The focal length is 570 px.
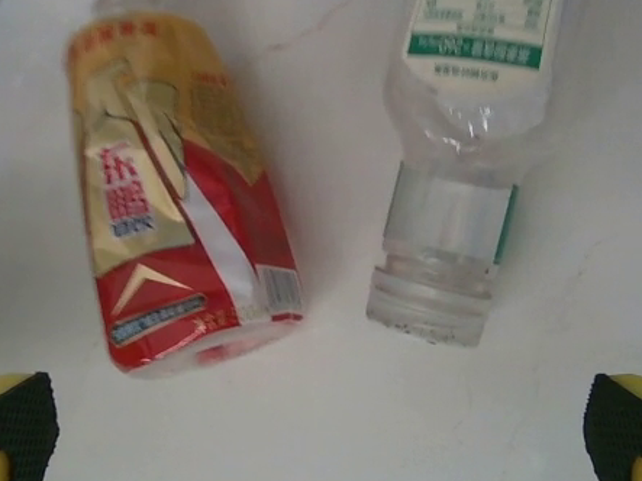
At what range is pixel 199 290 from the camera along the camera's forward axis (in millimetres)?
195

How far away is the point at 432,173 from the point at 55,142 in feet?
0.736

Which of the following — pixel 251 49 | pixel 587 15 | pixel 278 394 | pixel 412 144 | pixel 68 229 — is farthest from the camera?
pixel 68 229

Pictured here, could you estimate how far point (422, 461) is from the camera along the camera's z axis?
0.722 feet

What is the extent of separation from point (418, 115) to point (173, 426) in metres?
0.178

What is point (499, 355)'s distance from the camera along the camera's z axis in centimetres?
21.4

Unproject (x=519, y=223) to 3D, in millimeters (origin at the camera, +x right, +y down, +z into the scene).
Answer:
(75, -6, 215)

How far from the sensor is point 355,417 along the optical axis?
9.10 inches

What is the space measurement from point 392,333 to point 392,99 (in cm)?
9.4

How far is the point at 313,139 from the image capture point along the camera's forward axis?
0.823 feet

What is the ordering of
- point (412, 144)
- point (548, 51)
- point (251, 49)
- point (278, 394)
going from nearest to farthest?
1. point (548, 51)
2. point (412, 144)
3. point (278, 394)
4. point (251, 49)

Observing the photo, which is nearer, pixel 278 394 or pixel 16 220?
pixel 278 394

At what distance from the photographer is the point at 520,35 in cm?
16.1

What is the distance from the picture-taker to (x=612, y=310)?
0.660 feet

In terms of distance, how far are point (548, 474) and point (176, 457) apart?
0.155m

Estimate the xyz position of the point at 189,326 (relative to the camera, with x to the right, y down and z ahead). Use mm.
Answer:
(-44, 29, 192)

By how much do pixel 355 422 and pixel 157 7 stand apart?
19.9 cm

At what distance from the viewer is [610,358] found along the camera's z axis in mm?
200

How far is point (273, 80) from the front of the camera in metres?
0.262

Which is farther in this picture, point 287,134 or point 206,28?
point 206,28

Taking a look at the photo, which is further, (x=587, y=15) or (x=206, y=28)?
(x=206, y=28)

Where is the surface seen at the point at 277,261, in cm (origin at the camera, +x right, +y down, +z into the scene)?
(-1.6, 0.8, 21.5)
